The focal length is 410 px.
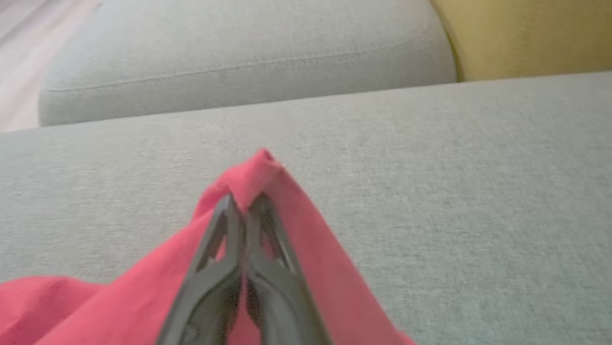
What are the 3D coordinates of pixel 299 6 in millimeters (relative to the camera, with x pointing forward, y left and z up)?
(528, 9, 211)

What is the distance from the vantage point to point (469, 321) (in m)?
0.182

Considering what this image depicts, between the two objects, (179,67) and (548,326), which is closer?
(548,326)

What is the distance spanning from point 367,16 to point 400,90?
190mm

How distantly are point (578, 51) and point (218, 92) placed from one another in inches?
14.45

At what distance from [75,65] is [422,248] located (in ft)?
1.670

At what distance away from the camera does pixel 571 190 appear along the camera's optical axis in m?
0.236

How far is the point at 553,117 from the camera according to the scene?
0.969ft

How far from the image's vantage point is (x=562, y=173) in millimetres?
246

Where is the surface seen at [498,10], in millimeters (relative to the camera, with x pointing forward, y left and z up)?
(450, -193, 164)

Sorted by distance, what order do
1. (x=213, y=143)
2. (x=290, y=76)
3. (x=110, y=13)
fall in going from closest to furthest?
(x=213, y=143)
(x=290, y=76)
(x=110, y=13)

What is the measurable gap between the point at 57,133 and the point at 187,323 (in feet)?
1.189

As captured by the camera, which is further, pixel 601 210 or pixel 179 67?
pixel 179 67

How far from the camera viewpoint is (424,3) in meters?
0.549

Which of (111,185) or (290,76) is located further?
(290,76)

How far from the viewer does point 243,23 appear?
51.8 centimetres

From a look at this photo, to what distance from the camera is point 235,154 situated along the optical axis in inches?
11.25

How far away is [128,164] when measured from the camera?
0.954 ft

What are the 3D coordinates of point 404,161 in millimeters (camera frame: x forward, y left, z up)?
(265, -59, 7)

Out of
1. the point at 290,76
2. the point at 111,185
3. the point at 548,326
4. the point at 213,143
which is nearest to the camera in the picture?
the point at 548,326

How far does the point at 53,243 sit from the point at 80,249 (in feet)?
0.075

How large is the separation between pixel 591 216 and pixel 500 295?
0.071 metres

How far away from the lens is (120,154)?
30.5 cm
